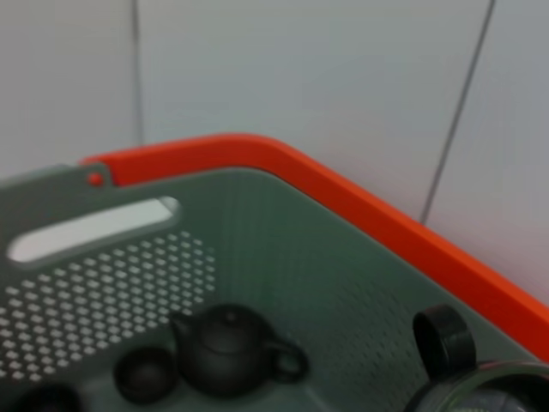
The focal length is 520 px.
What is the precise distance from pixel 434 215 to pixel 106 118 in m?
0.381

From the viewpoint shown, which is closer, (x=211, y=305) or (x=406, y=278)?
(x=406, y=278)

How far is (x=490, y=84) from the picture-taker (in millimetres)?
350

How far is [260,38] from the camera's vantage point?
0.473 meters

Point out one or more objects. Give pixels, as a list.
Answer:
- glass teacup [480,390]

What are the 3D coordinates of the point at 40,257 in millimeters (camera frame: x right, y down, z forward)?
(-158, 34, 347)

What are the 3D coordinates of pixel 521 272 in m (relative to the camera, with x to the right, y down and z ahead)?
(0.179, 0.048, 0.389)

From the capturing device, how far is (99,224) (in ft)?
1.950

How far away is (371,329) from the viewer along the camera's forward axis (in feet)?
1.181

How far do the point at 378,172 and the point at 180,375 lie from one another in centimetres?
23.3

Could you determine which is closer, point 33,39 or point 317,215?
point 317,215

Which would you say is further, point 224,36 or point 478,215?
point 224,36

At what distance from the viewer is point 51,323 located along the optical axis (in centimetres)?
36.8

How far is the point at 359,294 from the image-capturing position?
14.07 inches

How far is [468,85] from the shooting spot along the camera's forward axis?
1.173 feet

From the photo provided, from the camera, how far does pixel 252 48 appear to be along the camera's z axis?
0.484m

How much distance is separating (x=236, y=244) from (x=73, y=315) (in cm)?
13.2

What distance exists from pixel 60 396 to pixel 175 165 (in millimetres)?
192
